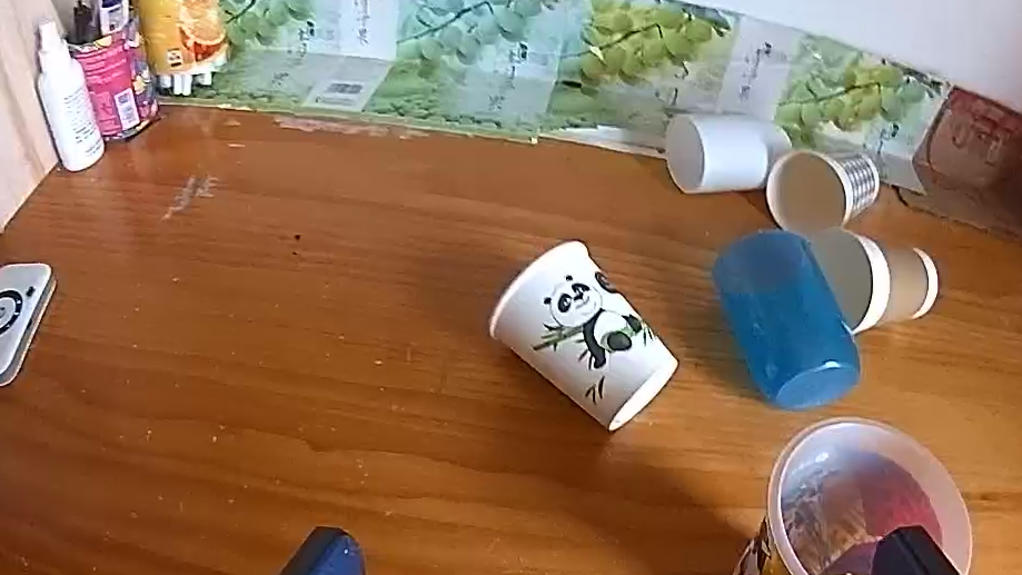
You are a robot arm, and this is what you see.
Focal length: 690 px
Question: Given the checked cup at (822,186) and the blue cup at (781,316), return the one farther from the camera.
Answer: the checked cup

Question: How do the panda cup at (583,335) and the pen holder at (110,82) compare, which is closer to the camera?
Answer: the panda cup

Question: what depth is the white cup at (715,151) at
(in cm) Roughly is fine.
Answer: 49 cm

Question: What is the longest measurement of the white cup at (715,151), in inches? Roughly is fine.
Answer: 4 in

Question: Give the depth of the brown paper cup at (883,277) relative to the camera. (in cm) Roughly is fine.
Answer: 41 cm

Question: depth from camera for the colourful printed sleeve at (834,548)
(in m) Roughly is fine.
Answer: 0.30 m

